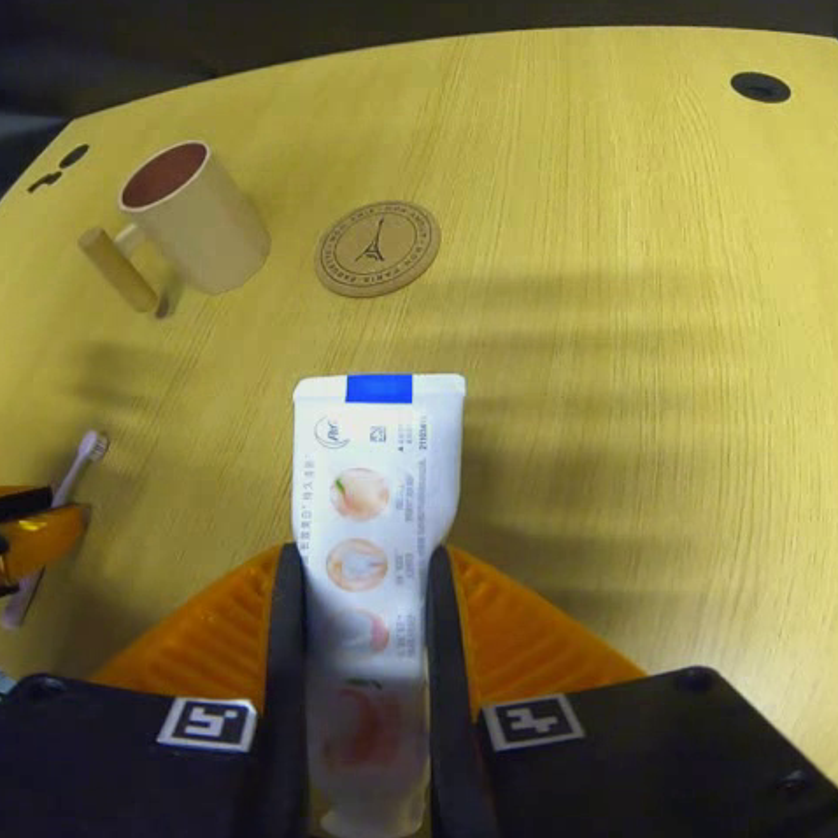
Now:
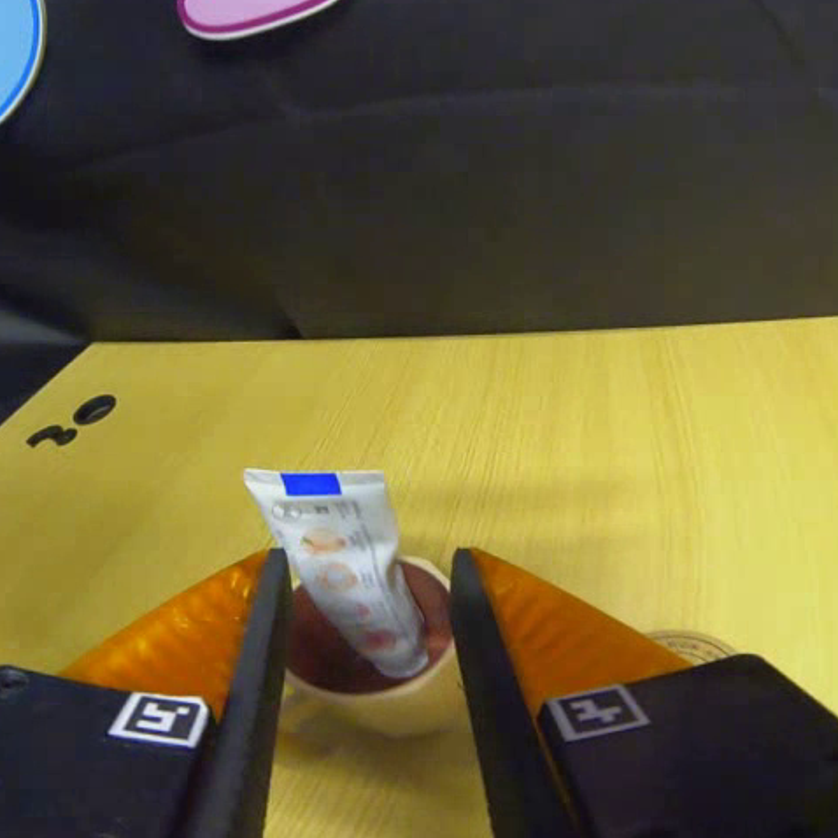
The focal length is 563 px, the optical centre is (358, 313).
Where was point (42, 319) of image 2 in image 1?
[28, 110]
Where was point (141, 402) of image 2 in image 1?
[107, 144]
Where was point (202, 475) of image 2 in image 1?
hidden
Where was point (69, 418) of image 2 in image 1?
[56, 166]
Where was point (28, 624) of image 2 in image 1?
[30, 290]
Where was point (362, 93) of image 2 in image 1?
out of view
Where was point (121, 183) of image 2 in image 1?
[66, 2]
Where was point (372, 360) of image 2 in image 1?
[250, 87]
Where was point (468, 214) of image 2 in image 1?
out of view
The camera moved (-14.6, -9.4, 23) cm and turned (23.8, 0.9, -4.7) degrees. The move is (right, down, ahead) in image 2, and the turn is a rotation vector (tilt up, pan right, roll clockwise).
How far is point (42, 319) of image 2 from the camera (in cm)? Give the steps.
In image 1: (28, 110)
Lens distortion: too large to triangulate
Depth by eye ≈ 61.0 cm
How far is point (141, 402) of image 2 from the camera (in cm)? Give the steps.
In image 1: (107, 144)
Lens distortion: too large to triangulate
Depth by eye ≈ 52.6 cm
